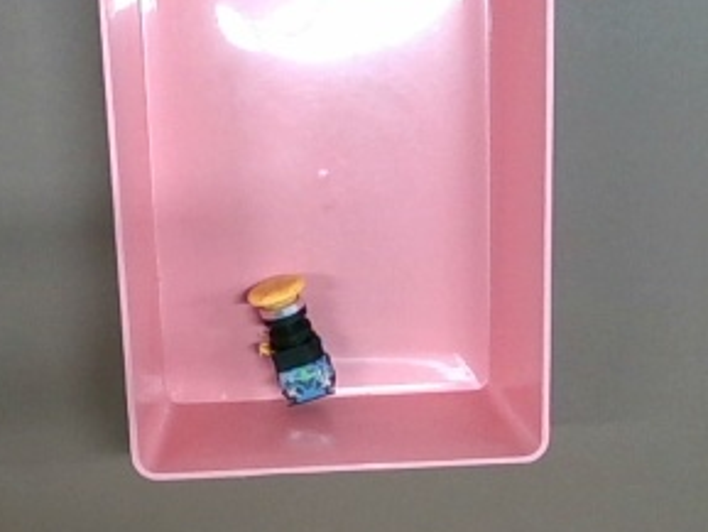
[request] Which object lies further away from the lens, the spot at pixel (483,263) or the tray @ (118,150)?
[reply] It's the spot at pixel (483,263).
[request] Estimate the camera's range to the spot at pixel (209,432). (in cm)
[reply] That's 60.0 centimeters.
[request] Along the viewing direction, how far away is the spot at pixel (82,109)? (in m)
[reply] Roughly 0.595 meters from the viewpoint.
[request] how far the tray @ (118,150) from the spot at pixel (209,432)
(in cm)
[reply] 19.2 centimeters or so.
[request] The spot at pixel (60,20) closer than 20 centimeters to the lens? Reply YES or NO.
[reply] NO
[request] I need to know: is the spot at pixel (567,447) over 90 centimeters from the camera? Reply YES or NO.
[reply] NO
